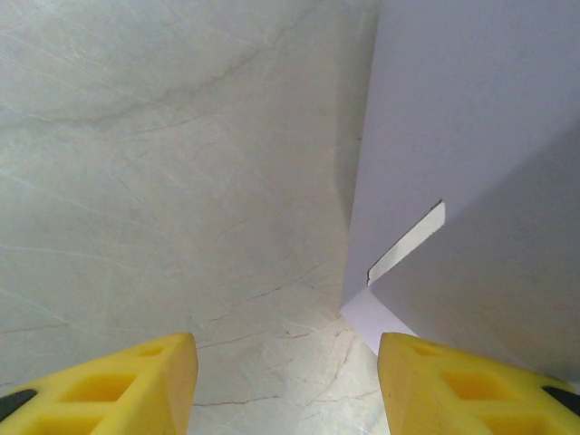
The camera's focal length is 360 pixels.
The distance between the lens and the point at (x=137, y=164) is 16 cm.
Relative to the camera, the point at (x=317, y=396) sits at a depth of 15 cm.
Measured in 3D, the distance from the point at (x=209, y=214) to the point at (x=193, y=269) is 3 cm.
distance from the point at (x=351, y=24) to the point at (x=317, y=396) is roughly 22 cm
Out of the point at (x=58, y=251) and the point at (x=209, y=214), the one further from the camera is the point at (x=209, y=214).
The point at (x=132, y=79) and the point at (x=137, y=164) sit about 4 cm from each other.
